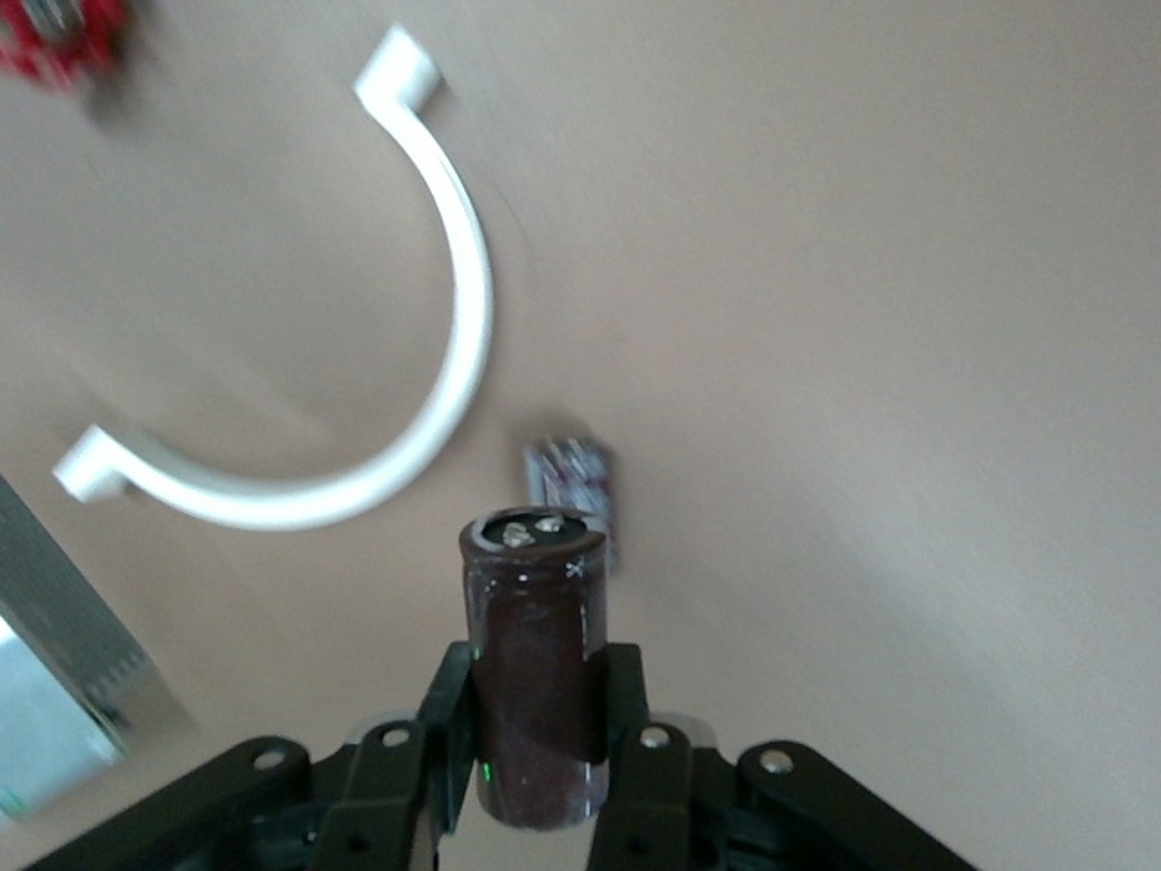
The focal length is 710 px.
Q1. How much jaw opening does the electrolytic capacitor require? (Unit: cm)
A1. 2.6 cm

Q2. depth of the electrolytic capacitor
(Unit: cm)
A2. 13.1 cm

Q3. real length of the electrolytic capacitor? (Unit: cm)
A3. 6.4 cm

